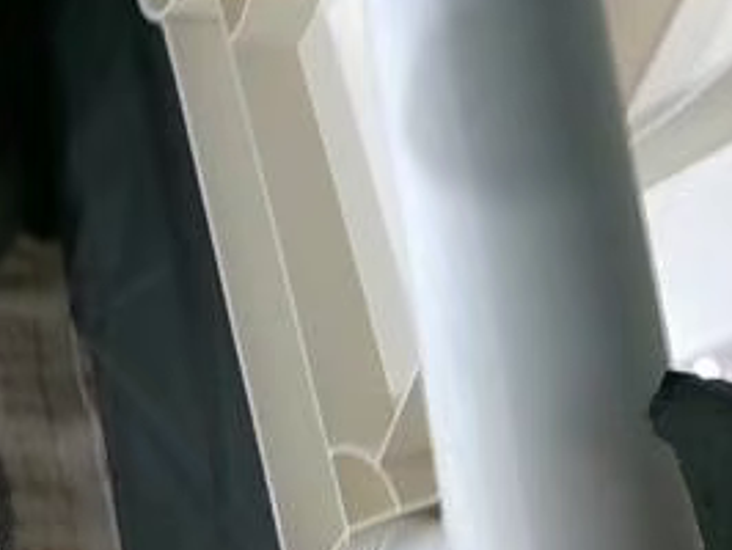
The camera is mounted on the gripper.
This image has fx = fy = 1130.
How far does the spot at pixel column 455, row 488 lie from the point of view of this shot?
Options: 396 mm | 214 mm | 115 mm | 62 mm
115 mm
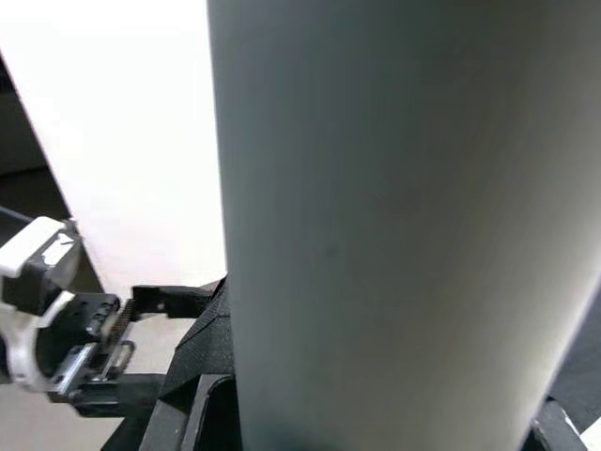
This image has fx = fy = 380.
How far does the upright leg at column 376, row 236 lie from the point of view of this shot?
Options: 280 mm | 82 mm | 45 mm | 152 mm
45 mm
